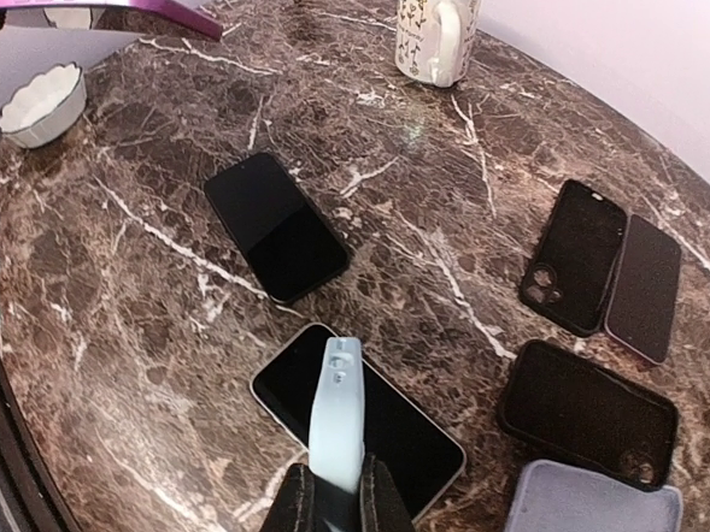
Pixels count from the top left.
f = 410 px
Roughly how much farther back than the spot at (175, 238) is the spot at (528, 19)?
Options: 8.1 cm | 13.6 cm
13.6 cm
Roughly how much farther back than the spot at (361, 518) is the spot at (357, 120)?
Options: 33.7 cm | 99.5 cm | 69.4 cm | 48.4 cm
33.7 cm
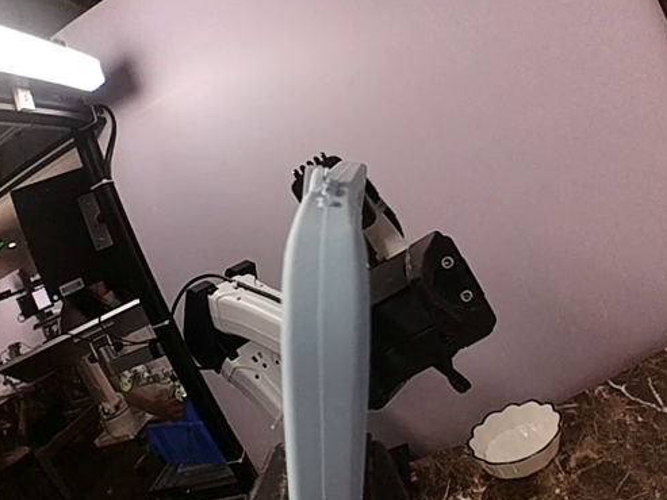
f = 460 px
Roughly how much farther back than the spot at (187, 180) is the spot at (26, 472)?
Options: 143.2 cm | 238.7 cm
143.2 cm
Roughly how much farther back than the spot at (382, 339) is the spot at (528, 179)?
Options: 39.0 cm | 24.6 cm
39.0 cm
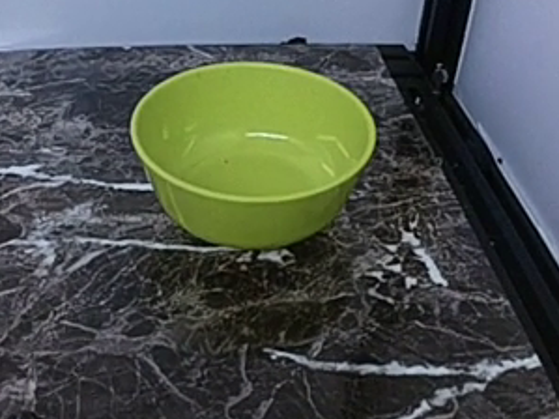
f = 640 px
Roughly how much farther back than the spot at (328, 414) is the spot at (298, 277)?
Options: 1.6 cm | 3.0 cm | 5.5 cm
5.5 cm
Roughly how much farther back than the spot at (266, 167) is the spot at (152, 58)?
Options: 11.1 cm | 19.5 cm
11.1 cm
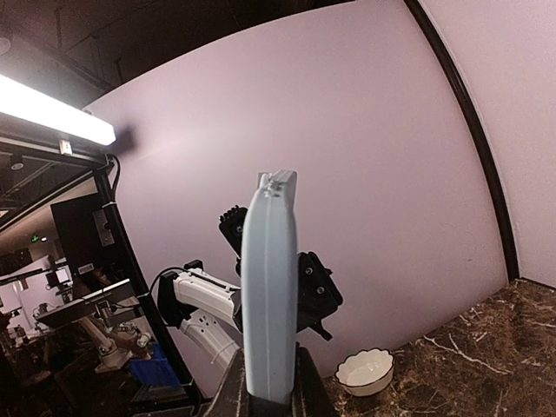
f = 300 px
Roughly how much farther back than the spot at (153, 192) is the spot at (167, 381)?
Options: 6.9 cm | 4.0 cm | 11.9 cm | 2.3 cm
11.9 cm
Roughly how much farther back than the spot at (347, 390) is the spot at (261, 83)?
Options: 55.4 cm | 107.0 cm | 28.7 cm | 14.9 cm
14.9 cm
